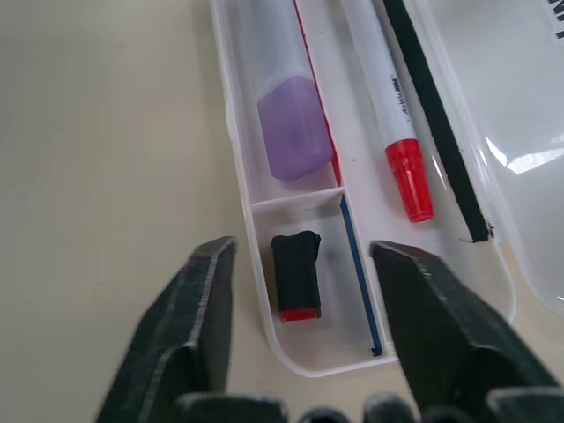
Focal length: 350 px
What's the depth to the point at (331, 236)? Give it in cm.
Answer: About 13.8 centimetres from the camera.
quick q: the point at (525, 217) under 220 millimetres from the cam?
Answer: yes
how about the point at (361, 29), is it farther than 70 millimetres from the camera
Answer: yes
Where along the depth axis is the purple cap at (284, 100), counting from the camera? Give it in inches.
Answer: 5.4 inches from the camera.
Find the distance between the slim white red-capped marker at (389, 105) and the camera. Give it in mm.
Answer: Its depth is about 144 millimetres.
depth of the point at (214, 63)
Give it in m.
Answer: Maybe 0.163 metres.
